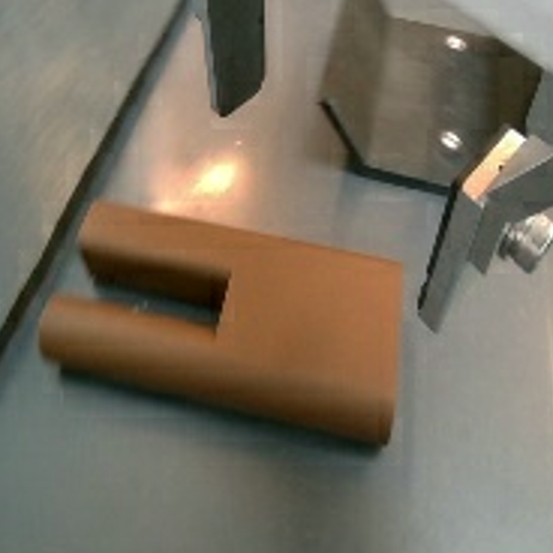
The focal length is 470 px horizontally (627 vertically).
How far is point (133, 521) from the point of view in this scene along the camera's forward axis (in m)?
0.186

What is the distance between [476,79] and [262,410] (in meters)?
0.219

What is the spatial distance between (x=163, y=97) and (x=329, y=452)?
20.0cm

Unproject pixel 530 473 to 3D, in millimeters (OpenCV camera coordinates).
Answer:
(106, 62, 191)

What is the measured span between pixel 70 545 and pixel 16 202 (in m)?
0.125

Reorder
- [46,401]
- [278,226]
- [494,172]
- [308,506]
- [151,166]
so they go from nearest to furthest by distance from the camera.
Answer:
[494,172], [308,506], [46,401], [278,226], [151,166]

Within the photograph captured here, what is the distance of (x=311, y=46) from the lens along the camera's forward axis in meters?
0.327

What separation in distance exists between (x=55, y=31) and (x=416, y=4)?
250 millimetres

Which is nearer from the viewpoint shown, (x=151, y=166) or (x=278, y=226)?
(x=278, y=226)

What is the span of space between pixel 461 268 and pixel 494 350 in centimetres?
12.0

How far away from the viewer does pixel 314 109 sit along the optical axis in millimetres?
297

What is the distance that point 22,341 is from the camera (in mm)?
224

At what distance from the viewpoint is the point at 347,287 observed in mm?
206

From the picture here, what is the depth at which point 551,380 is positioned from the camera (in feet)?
0.687

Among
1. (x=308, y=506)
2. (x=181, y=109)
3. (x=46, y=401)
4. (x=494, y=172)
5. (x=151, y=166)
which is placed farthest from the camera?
(x=181, y=109)

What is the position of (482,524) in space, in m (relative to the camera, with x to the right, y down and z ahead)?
(0.082, 0.074, 0.182)

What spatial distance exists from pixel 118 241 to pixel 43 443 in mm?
72

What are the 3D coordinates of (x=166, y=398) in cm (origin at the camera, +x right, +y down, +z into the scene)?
(-4.8, 4.0, 21.0)

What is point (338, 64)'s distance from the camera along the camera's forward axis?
0.260m

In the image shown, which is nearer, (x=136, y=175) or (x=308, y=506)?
(x=308, y=506)

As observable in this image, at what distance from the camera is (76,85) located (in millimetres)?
267

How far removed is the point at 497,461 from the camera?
194 mm

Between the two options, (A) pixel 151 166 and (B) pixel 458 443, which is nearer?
(B) pixel 458 443
